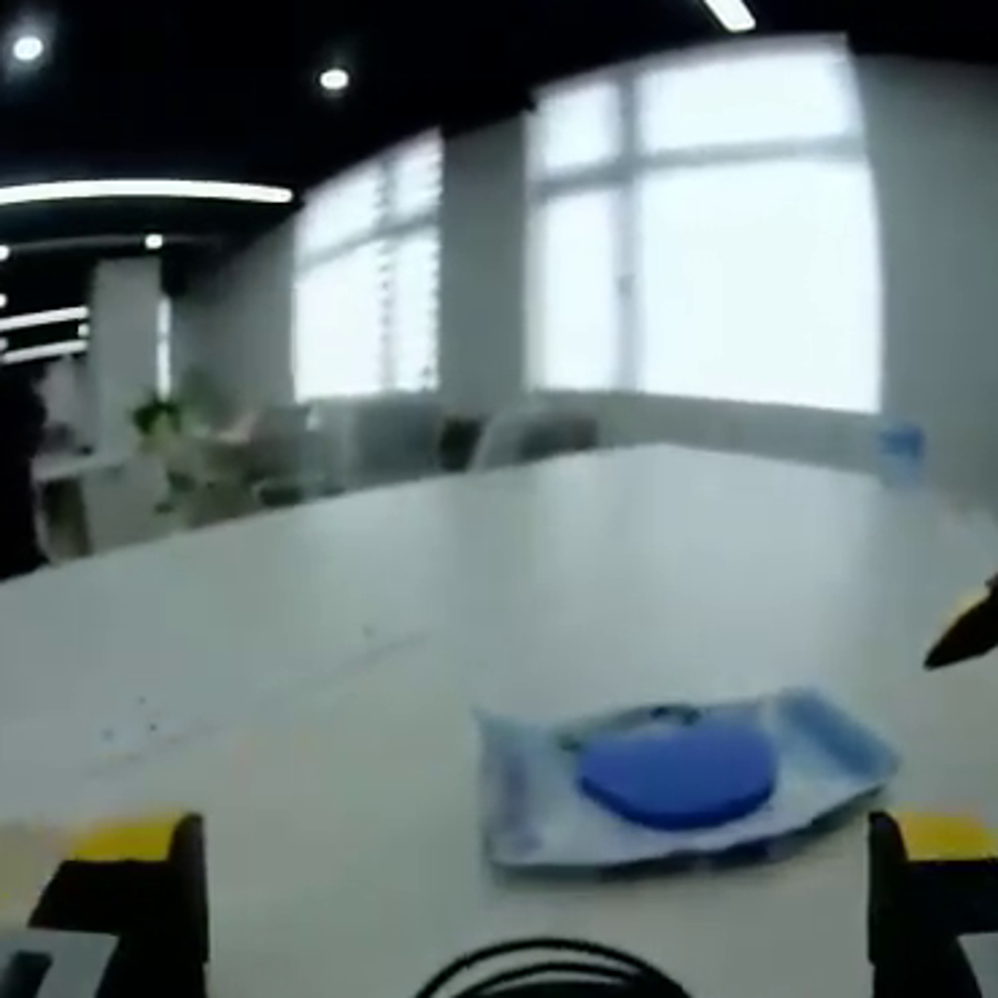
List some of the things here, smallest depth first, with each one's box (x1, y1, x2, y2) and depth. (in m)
- blue wet wipes pack: [477, 688, 898, 874]; 0.260 m
- green potted plant: [132, 394, 186, 448]; 2.545 m
- white chair: [469, 405, 599, 472]; 2.563 m

